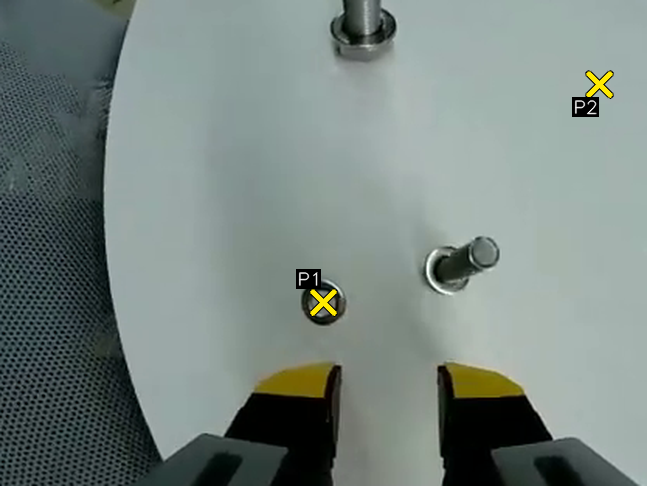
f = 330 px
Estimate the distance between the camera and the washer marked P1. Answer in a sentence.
The photo places the washer marked P1 at a depth of 5.6 inches.

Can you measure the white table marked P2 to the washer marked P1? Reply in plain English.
Straight-line distance, the white table marked P2 to the washer marked P1: 8.9 inches.

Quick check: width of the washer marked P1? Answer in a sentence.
Width-wise, the washer marked P1 comes in at 0.8 inches.

